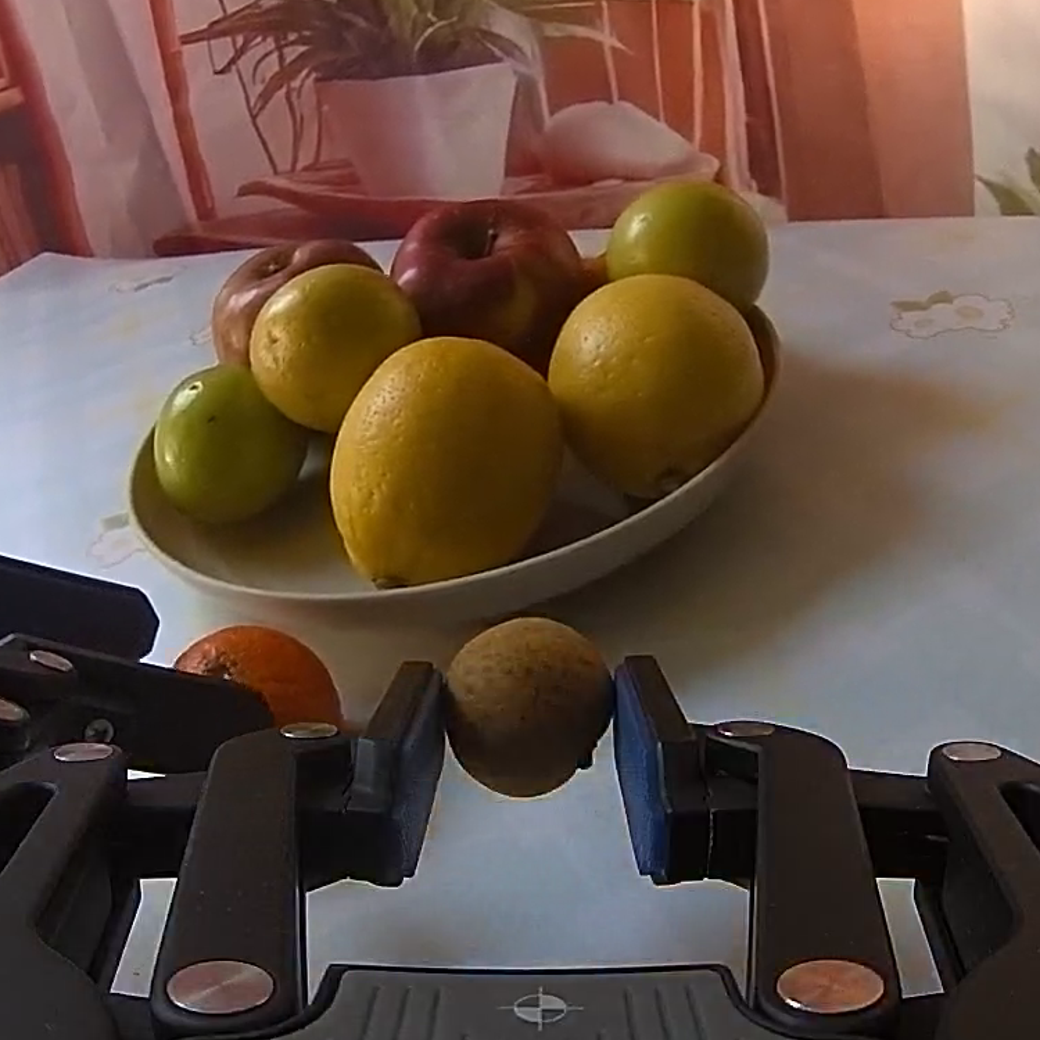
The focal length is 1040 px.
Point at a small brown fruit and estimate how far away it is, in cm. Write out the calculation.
Pixel: (530, 724)
Endpoints: (529, 617), (529, 798)
Size in the image = 798 - 617 = 181 px
Real size ~ 2.4 cm
Depth = focal length * real size / size in the image = 1040 * 2.4 / 181 = 13.8 cm
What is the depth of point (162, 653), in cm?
26.1
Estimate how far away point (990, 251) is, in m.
0.385
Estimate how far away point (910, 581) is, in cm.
23.0
